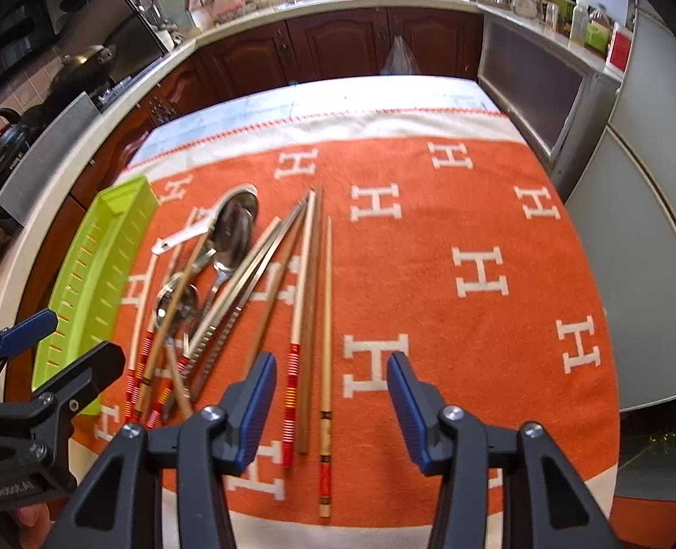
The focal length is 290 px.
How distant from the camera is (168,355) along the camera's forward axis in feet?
0.635

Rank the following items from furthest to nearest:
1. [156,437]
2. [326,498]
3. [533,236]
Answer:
[533,236] > [326,498] > [156,437]

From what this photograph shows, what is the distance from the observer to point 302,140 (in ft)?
1.075

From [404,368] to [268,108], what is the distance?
17.79 inches

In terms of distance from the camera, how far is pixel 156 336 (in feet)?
0.669

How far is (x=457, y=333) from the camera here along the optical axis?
0.628 feet

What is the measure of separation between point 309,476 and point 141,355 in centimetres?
18.5

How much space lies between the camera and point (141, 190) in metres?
0.279

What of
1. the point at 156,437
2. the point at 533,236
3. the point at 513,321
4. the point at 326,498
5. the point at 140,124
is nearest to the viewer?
the point at 156,437

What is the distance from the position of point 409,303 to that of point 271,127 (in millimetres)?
312

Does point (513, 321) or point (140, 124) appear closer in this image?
point (513, 321)

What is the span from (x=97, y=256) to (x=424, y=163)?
44.2 cm

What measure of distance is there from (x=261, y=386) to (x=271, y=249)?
0.546 feet

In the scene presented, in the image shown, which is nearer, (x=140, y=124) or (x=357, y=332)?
(x=357, y=332)

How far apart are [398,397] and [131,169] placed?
0.558 meters

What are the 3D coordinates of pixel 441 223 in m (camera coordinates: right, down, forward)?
(0.092, -0.046, 0.239)

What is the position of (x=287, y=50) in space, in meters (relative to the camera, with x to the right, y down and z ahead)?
(-0.184, -0.846, 0.808)

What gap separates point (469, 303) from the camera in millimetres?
201

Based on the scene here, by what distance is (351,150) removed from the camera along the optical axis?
30.3cm

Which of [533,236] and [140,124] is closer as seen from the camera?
[533,236]

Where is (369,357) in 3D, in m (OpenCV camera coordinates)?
(0.022, 0.058, 0.193)

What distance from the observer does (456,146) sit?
0.290 m

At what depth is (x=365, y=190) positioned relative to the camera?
269 millimetres
